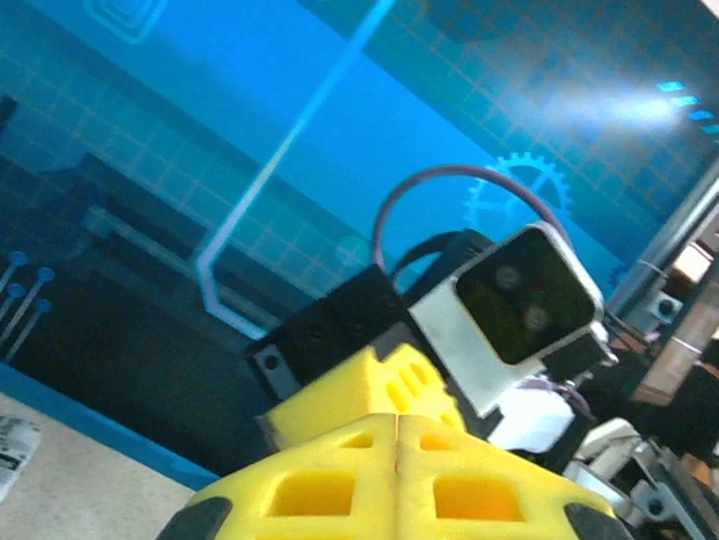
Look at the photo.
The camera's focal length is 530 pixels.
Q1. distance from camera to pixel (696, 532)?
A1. Along the camera's viewing axis, pixel (696, 532) is 58.6 cm out.

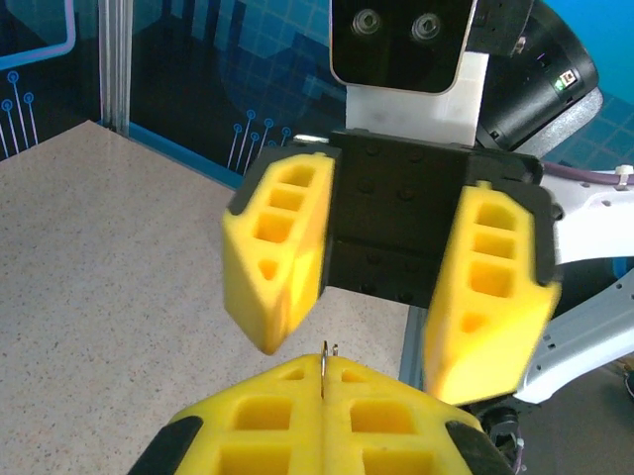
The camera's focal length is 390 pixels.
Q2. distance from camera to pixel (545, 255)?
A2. Along the camera's viewing axis, pixel (545, 255) is 9.9 cm out.

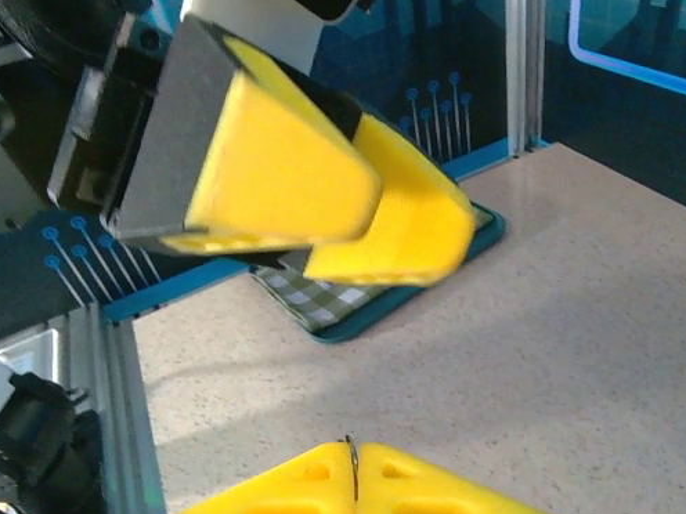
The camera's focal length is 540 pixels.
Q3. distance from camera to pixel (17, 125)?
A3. Along the camera's viewing axis, pixel (17, 125) is 21.7 cm out.

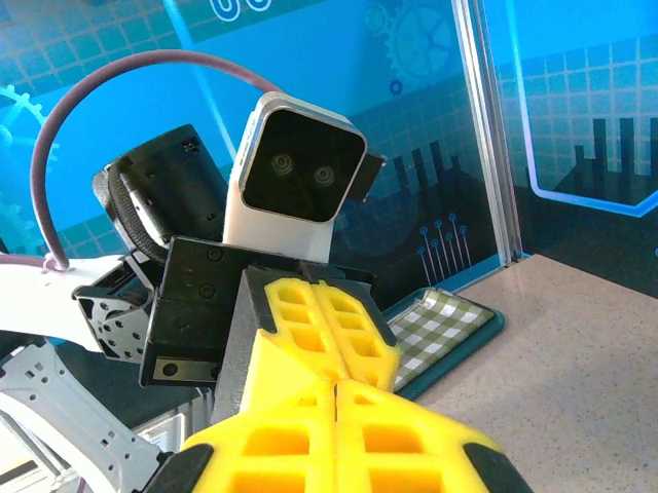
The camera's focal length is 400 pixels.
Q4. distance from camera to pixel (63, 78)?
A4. Along the camera's viewing axis, pixel (63, 78) is 58.8 cm out.

